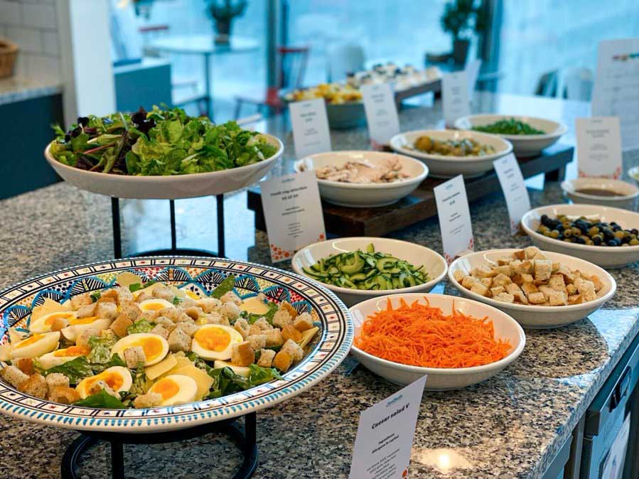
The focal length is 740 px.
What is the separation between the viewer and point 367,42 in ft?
21.6

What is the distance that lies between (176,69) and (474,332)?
663cm

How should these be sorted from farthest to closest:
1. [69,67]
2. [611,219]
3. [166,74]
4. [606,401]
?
[166,74] > [69,67] > [611,219] > [606,401]

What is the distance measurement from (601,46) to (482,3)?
3542mm

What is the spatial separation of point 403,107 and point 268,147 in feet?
6.11

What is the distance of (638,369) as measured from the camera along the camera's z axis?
1614 mm

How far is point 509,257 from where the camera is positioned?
1.49 metres

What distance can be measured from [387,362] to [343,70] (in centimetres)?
432

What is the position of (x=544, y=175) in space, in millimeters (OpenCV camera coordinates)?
(704, -199, 2310)

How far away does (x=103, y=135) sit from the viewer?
1.36m

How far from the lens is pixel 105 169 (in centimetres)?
130

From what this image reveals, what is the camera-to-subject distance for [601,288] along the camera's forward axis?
138cm

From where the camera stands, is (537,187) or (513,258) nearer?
(513,258)

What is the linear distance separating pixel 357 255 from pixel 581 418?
48 centimetres

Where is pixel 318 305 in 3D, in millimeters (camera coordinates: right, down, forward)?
(-1, 90, 1016)

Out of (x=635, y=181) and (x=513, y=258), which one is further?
(x=635, y=181)

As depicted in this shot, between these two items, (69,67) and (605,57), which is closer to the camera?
(605,57)

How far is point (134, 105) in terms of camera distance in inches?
160

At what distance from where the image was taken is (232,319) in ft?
3.35

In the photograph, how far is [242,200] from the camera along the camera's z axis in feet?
6.65

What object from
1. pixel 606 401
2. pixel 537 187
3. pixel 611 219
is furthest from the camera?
pixel 537 187

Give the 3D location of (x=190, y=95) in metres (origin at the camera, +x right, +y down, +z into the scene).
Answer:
(-1.11, -1.24, 6.38)

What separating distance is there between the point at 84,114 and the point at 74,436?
2704mm
